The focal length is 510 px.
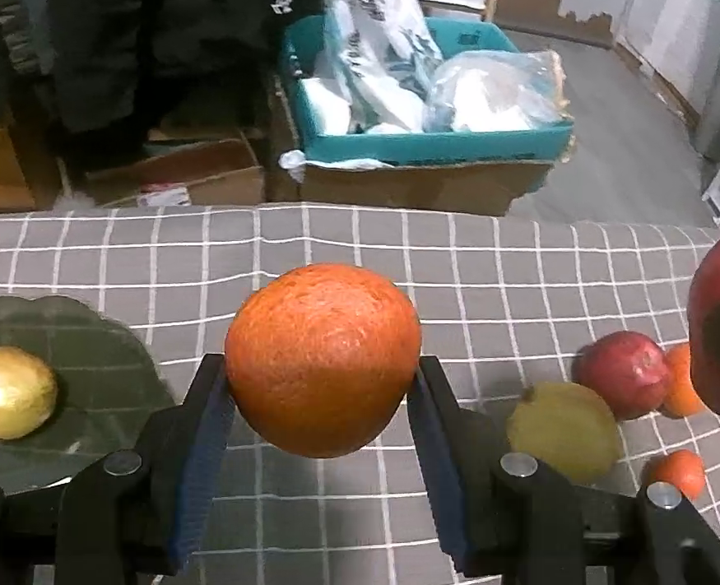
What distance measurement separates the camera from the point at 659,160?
127.2 centimetres

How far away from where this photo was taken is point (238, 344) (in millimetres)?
107

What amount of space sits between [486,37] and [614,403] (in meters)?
0.625

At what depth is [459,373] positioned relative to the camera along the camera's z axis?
14.57 inches

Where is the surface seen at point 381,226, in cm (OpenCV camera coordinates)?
(1.8, -5.4, 41.3)

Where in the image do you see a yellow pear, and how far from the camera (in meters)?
(2,392), 0.255 meters

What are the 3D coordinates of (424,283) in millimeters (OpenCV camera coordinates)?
(52, -7, 404)

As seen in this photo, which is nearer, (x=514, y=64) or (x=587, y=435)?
(x=587, y=435)

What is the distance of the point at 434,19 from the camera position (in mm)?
694

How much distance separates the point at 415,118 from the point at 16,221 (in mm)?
463

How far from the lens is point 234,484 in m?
0.279

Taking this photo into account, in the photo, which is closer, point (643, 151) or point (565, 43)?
point (643, 151)

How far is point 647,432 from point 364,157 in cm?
40.5

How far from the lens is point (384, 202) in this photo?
615 mm

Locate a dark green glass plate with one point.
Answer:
[88,346]

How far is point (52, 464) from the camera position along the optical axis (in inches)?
11.02

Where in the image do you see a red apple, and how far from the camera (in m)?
[622, 373], 0.337 m

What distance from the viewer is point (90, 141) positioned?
748 millimetres

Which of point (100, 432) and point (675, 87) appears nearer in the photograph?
point (100, 432)

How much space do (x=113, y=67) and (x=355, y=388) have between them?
21.74 inches
